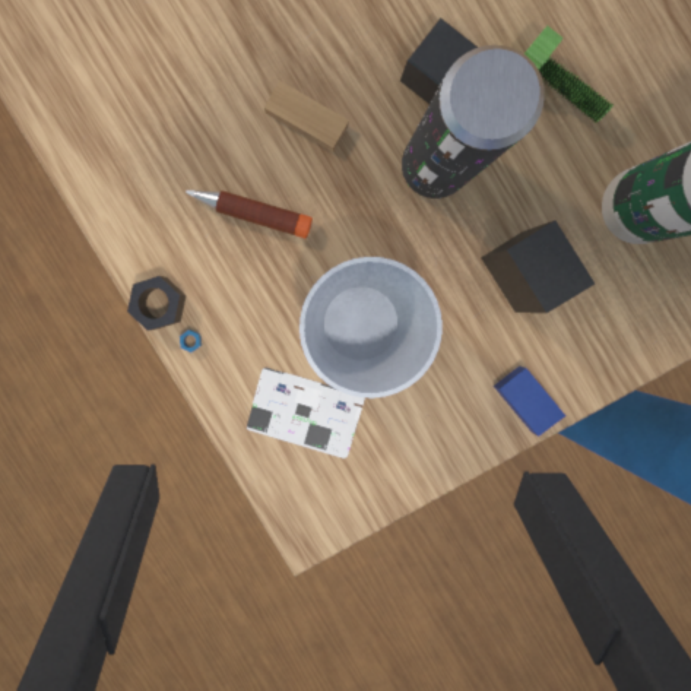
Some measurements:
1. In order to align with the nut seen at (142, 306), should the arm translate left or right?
left
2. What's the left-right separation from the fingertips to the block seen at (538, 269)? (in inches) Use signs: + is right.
6.1
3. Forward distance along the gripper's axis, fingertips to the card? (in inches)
9.4
